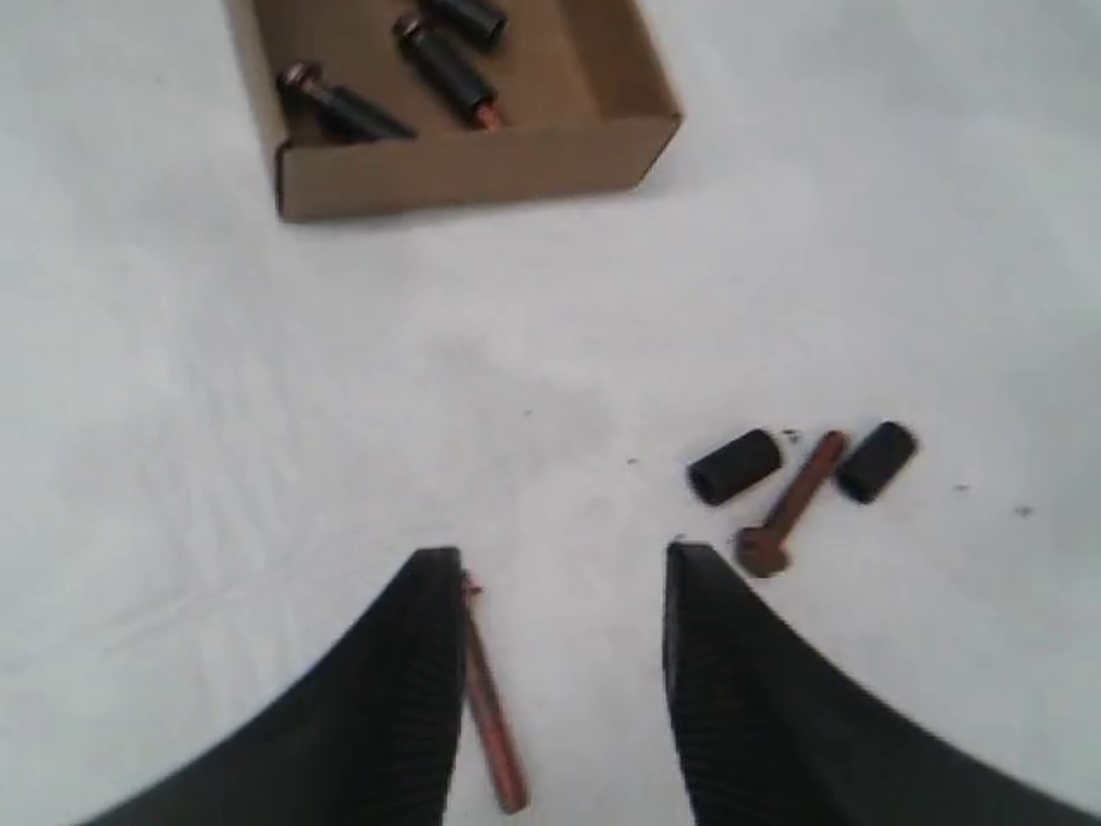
Input: I'd like to know the width of the sleeves.
Output: 18mm
Input: I want to know how far the lone bolt is from the camera.
A: 554mm B: 270mm
Output: B
Input: How far is the sleeves located at (x=733, y=467) from the lone bolt located at (x=492, y=716)?
A: 76mm B: 46mm C: 124mm D: 28mm
Output: C
Input: From the image, estimate how long the sleeves really is.
A: 38mm B: 8mm C: 82mm D: 17mm
Output: A
